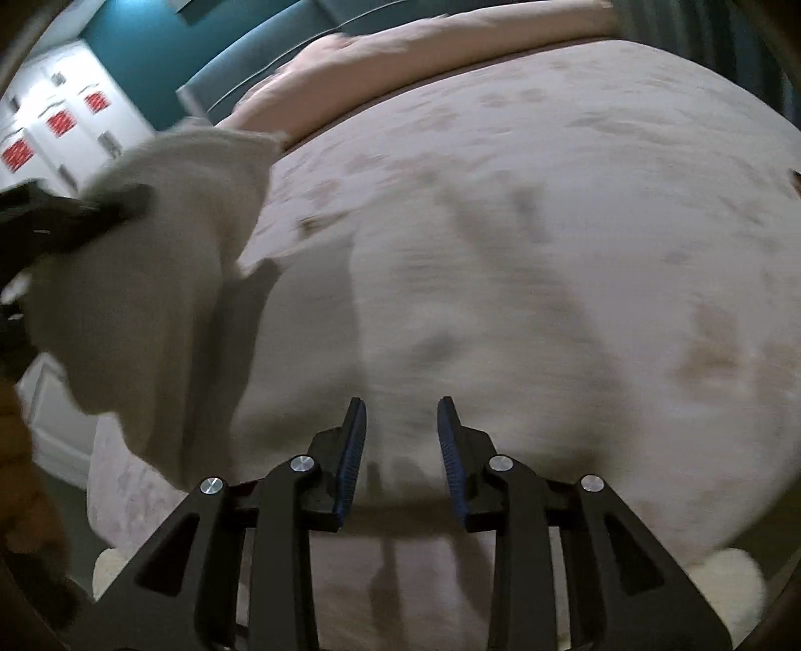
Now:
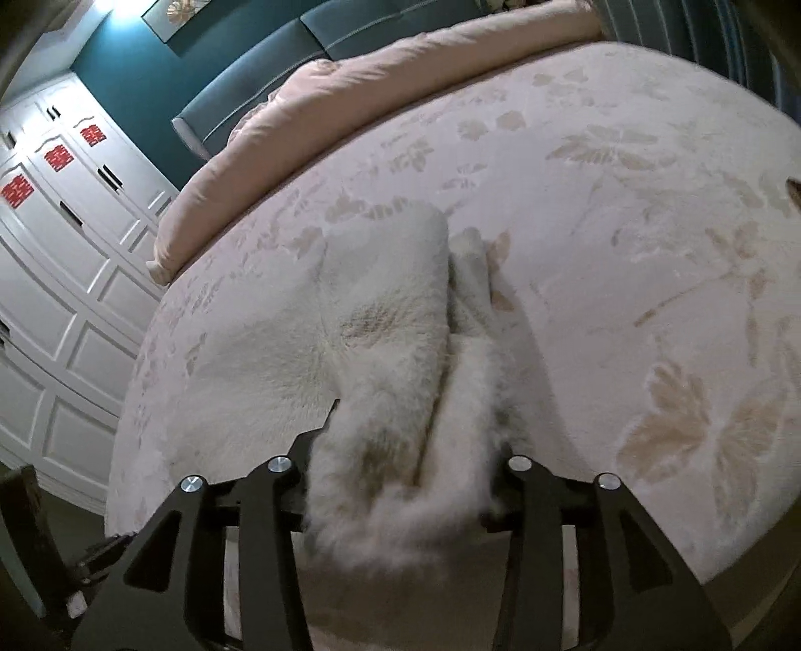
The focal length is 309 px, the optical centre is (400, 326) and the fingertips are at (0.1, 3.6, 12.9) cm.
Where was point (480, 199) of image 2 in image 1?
[506, 154]
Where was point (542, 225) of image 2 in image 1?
[568, 179]
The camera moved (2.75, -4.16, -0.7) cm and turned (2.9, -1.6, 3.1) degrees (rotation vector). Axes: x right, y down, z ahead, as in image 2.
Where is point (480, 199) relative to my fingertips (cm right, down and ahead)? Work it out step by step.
Same point in image 1: (506, 154)
Lens distortion: too large to triangulate
Depth by eye: about 28.1 cm
Right of the camera: about 8.0 cm
Down from the camera: about -12.7 cm
From the fingertips = (right, down, depth) - fingertips = (8.0, -12.7, 28.1) - (0.1, 3.6, 12.9) = (7.9, -16.3, 15.2) cm
Would closing now pinch that exact spot? no
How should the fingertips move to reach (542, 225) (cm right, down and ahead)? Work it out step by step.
Same point in image 1: (568, 179)
Lens distortion: too large to triangulate
Depth by eye: about 22.5 cm
Right of the camera: about 11.7 cm
Down from the camera: about -8.3 cm
From the fingertips = (right, down, depth) - fingertips = (11.7, -8.3, 22.5) - (0.1, 3.6, 12.9) = (11.6, -11.9, 9.6) cm
Would closing now pinch that exact spot? no
